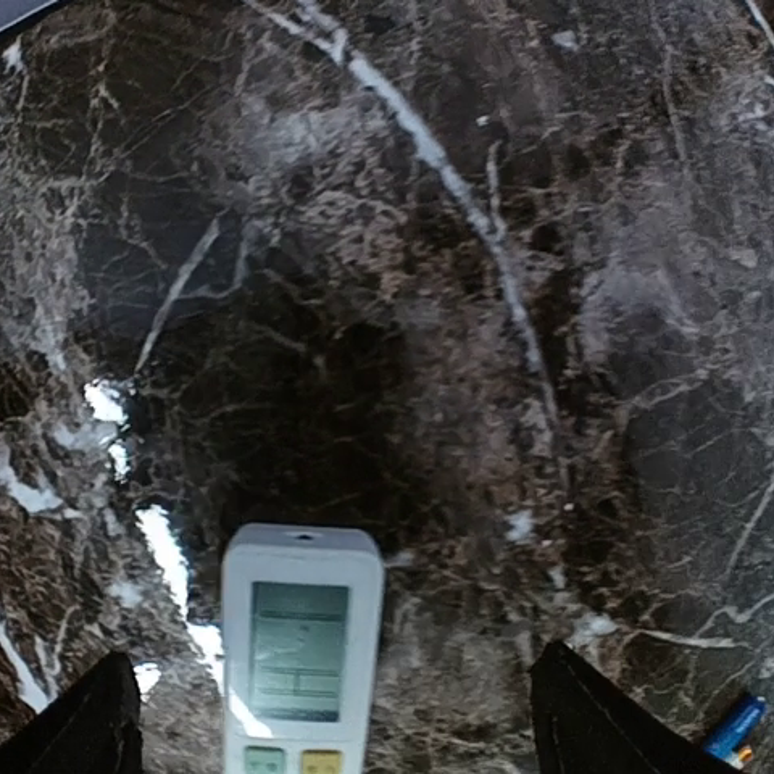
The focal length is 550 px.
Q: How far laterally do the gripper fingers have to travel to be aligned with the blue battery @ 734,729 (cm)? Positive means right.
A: +14.2
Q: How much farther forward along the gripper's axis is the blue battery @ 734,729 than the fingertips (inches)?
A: 0.4
